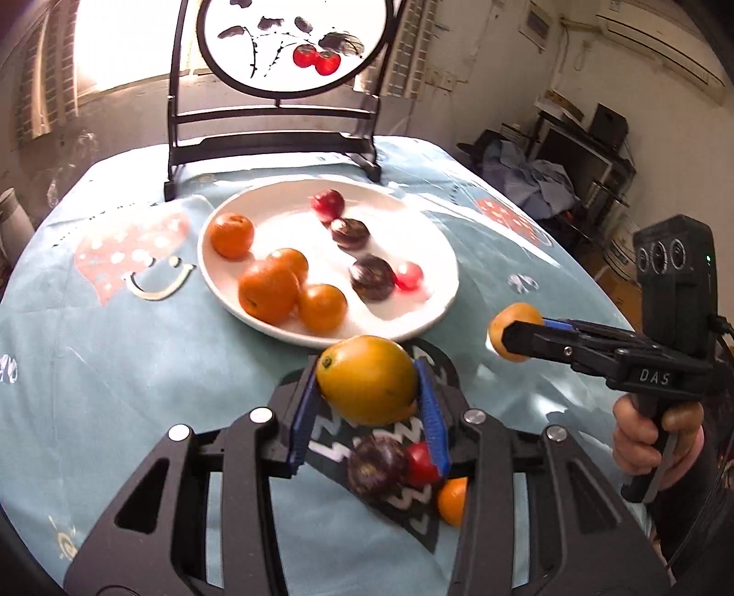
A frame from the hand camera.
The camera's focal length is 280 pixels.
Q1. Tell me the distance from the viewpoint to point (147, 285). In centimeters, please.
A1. 20.6

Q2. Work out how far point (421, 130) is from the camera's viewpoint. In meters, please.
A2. 1.121

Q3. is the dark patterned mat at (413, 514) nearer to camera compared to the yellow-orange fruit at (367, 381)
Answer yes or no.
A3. no

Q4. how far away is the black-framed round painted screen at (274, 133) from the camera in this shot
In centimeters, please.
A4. 39.9

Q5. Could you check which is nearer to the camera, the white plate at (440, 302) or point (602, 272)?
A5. white plate at (440, 302)

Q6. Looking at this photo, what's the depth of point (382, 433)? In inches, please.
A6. 7.1

